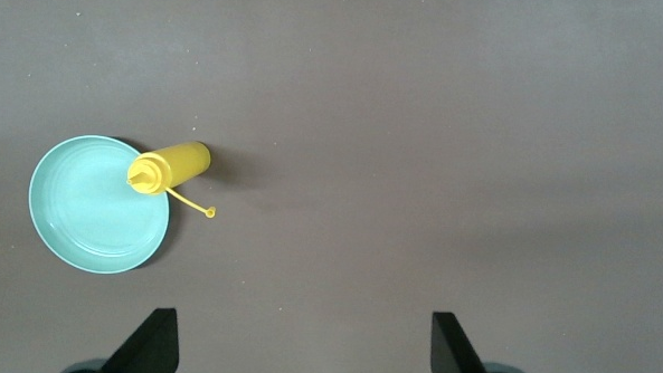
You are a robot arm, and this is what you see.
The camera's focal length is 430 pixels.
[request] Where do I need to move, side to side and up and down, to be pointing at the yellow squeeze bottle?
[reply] 180 mm left, then 15 mm up.
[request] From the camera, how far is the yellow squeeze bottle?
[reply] 465 mm.
